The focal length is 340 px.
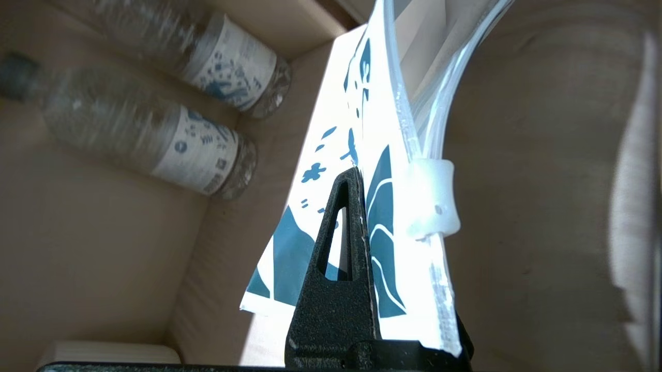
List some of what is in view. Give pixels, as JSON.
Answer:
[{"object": "pouch", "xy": [385, 155]}]

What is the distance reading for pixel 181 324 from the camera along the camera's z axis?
329mm

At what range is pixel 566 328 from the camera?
126 millimetres

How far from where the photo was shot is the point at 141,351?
286 millimetres

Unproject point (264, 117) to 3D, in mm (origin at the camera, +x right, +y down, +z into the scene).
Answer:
(-71, -78, 353)

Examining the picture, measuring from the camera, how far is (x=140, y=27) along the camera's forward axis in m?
0.263

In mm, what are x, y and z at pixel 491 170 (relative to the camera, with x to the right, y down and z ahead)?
(78, -10, 164)

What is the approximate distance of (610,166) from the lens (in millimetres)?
139

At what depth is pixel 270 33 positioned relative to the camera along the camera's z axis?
31.9 cm

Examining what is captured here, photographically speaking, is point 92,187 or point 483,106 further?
point 92,187

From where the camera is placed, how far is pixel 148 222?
0.340 meters

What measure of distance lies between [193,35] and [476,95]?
22.7 centimetres

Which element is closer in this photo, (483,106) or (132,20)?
(483,106)

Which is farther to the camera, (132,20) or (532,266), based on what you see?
(132,20)

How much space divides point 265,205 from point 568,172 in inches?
8.75

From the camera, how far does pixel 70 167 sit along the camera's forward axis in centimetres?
30.0

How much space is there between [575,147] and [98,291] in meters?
0.381

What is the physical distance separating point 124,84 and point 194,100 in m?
0.098
